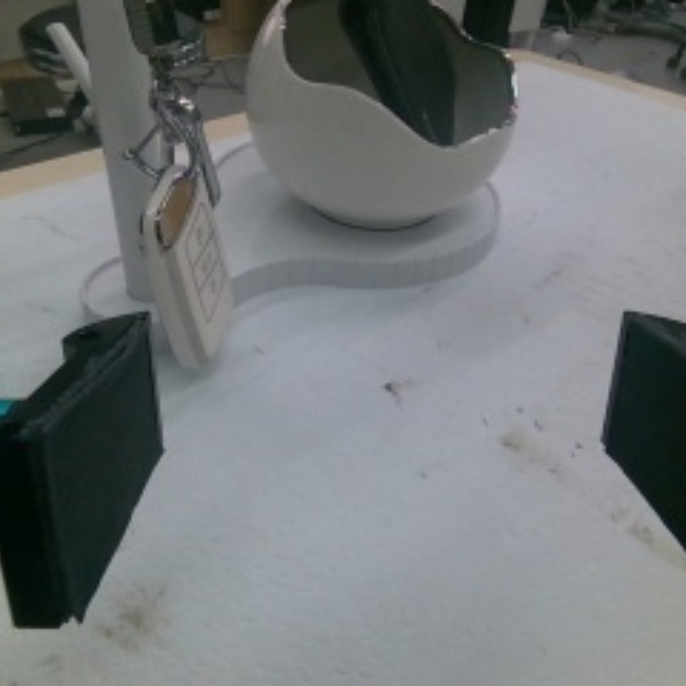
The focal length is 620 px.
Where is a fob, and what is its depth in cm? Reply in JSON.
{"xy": [184, 250], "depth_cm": 20.9}
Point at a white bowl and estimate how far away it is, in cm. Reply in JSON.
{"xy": [375, 178], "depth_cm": 27.8}
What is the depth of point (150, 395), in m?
0.101
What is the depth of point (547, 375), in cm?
26.4
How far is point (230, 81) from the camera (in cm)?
241.8
